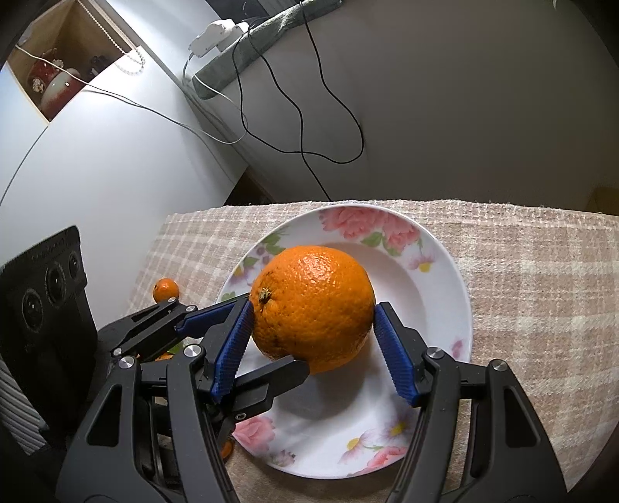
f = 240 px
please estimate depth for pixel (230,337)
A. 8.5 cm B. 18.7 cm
A. 8.5 cm
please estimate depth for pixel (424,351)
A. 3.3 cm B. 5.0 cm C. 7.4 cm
C. 7.4 cm
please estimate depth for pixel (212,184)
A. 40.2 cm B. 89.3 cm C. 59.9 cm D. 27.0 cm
C. 59.9 cm
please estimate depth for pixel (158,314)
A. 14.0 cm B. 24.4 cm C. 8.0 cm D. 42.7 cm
A. 14.0 cm
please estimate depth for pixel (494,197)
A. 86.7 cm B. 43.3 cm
B. 43.3 cm
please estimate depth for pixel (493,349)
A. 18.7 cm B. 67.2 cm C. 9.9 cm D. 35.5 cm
C. 9.9 cm
